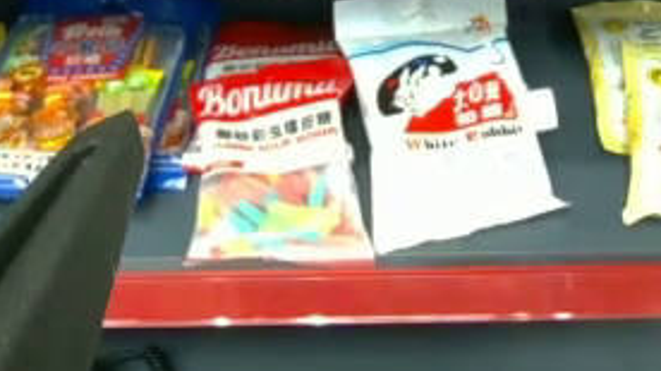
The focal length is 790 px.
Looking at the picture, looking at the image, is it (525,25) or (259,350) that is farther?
(259,350)

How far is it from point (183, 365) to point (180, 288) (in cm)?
40.9

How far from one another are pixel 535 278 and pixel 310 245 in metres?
0.156

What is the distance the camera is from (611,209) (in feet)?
1.809

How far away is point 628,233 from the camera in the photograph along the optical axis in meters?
0.536

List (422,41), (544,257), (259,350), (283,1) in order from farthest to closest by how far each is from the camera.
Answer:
(259,350), (283,1), (422,41), (544,257)

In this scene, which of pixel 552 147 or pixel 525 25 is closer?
pixel 552 147

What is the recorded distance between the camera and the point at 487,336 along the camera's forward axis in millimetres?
914

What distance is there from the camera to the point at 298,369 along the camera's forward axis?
905 millimetres

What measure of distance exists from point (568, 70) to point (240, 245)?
1.047 ft

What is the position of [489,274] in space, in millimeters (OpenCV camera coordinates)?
(110, 61, 532)

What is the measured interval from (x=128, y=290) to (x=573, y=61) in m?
0.407

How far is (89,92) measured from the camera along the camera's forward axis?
2.046 ft

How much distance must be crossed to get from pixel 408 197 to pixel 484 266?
0.072 m

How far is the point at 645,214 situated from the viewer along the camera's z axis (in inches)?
20.97

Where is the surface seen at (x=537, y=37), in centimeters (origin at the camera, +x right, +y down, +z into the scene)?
(18.7, -13.3, 69.3)

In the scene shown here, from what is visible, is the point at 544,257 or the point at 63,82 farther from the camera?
the point at 63,82

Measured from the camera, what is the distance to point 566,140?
60.2 centimetres

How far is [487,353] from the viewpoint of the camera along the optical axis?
0.901 m

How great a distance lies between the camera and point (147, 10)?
2.283 ft

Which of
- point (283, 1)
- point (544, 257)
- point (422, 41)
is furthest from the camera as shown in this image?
point (283, 1)

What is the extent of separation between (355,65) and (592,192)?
20.2 cm

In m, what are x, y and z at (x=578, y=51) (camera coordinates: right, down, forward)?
(0.217, -0.117, 0.672)
